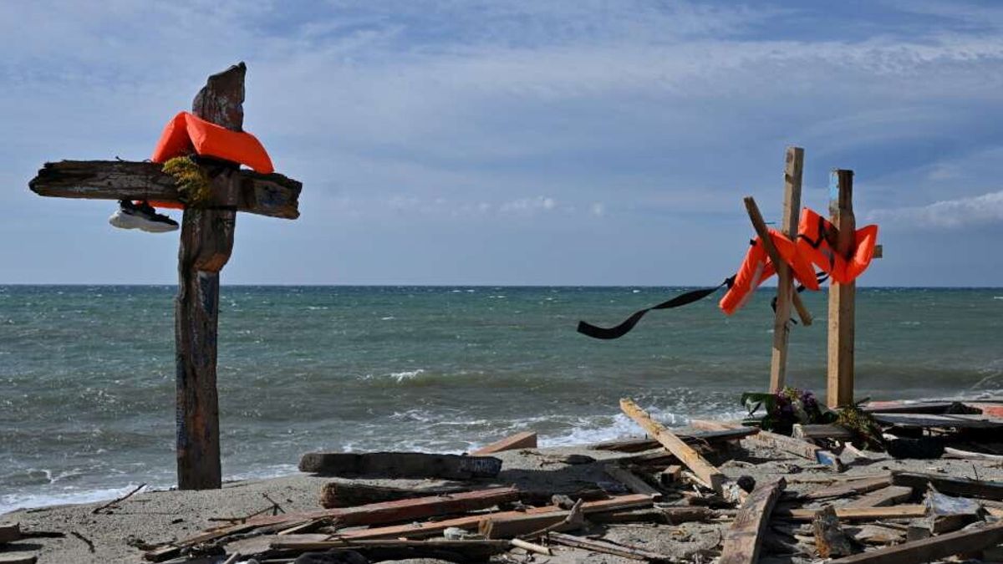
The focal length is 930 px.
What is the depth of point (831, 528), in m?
5.680
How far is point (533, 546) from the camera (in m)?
5.828
